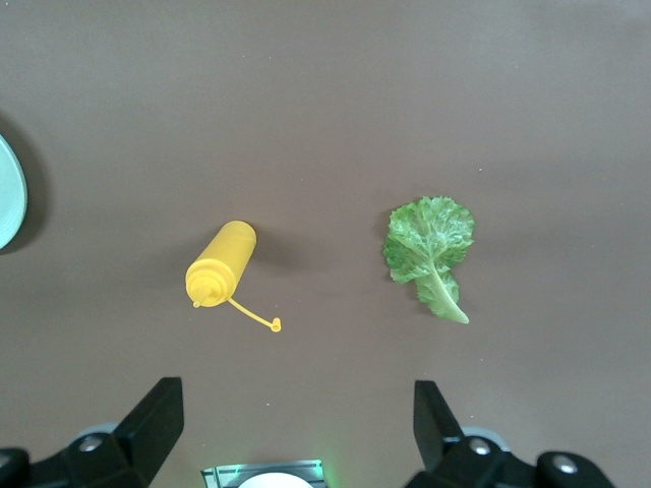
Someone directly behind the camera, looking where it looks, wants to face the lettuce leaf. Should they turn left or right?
right
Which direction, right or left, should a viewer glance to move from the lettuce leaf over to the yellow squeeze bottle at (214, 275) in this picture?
left
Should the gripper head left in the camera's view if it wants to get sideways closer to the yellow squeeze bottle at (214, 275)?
yes
